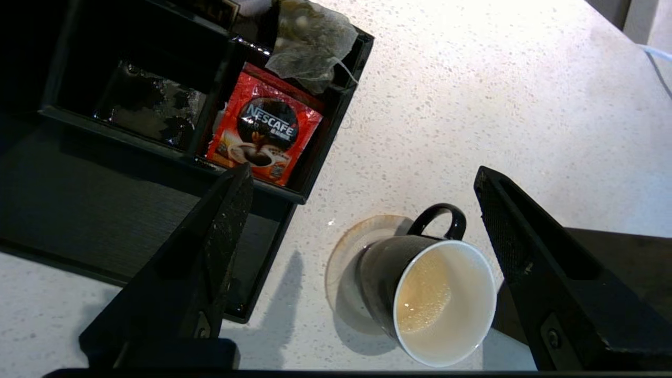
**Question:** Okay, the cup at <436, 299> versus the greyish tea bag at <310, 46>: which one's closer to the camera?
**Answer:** The greyish tea bag.

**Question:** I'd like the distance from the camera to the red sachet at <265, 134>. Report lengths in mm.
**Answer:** 254 millimetres.

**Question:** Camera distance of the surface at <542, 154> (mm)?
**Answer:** 419 millimetres.

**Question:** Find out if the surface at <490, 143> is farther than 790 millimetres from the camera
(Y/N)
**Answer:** N.

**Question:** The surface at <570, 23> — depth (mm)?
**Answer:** 432 millimetres.

